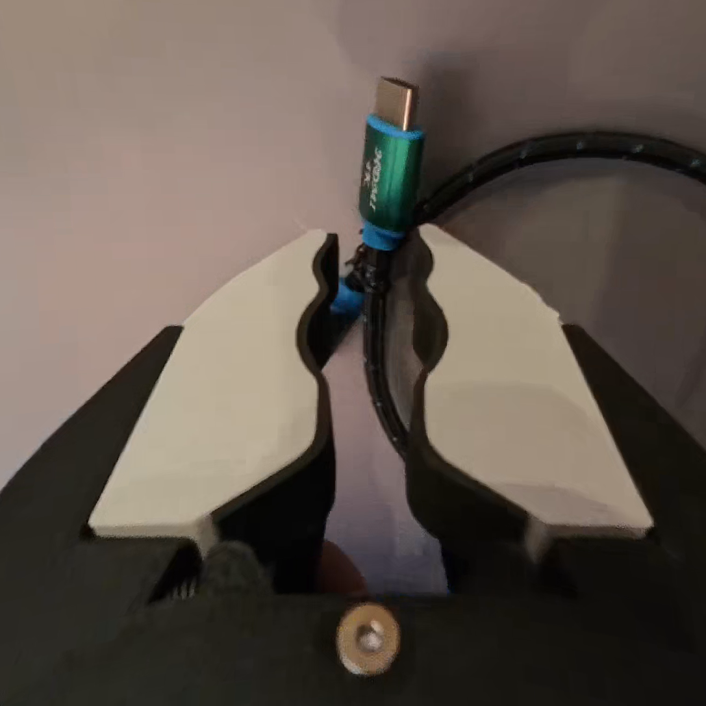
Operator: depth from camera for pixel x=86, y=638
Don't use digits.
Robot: fifty-eight millimetres
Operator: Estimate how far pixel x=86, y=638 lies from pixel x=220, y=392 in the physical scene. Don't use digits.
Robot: thirty-four millimetres
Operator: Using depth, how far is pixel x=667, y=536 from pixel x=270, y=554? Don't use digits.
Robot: fifty-one millimetres
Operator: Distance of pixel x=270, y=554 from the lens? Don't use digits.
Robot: seventy-eight millimetres
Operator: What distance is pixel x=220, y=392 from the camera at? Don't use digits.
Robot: eighty-three millimetres
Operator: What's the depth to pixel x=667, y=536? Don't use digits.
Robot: sixty-four millimetres
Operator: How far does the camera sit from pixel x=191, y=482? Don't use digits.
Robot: seventy-one millimetres
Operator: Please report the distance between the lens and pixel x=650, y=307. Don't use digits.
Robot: one hundred forty-nine millimetres
